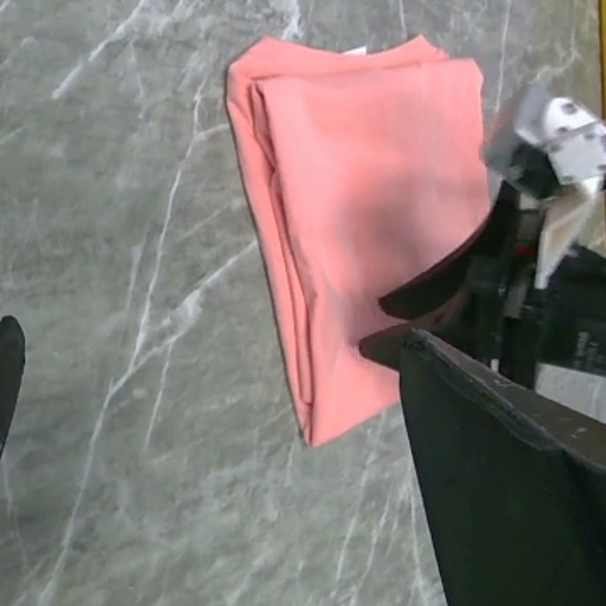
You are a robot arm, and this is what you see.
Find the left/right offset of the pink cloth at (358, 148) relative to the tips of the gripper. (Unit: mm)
About 85 mm to the right.
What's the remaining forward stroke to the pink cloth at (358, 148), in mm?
Around 256 mm to go.
